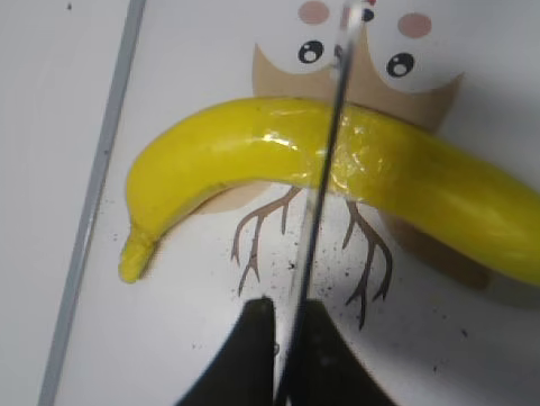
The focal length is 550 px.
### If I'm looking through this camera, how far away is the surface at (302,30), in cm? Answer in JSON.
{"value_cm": 22.5}

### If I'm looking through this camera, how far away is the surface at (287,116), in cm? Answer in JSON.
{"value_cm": 19.1}

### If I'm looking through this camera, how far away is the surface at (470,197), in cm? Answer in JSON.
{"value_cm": 17.9}

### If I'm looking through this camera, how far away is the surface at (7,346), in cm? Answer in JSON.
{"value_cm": 26.0}

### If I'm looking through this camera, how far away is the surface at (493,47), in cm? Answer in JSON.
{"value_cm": 20.9}

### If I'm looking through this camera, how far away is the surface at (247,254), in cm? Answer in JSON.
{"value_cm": 22.8}

